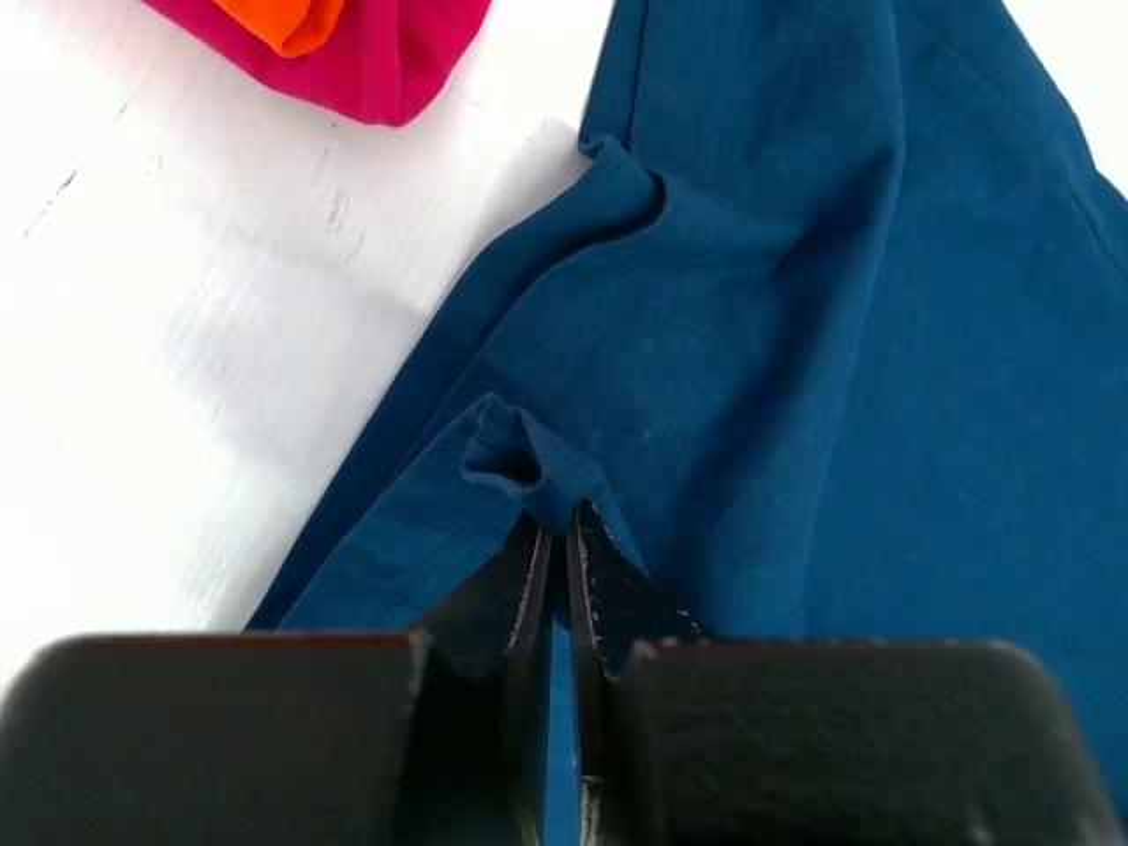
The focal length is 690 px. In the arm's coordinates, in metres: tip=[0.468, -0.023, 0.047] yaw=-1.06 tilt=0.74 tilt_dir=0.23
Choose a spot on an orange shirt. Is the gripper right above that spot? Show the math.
Orange shirt: pixel (295, 27)
Spot straight below the gripper: (531, 477)
Error right in the image ≈ -0.049 m
Error up in the image ≈ 0.095 m
Image right, in the arm's axes = (cos(yaw), sin(yaw)) = (cos(-1.06), sin(-1.06)) = (0.489, -0.872)
Image up, in the arm's axes = (-sin(yaw), cos(yaw)) = (0.872, 0.489)
Move = error right × image right + error up × image up = -0.049 × (0.489, -0.872) + 0.095 × (0.872, 0.489) = (0.059, 0.089) m
New position = tip + move = (0.468, -0.023) + (0.059, 0.089) = (0.527, 0.066) m
Length of the move = √(0.059² + 0.089²) = 0.107 m
Lined up (within 0.02 m)? 0.107 ≥ 0.02, so no
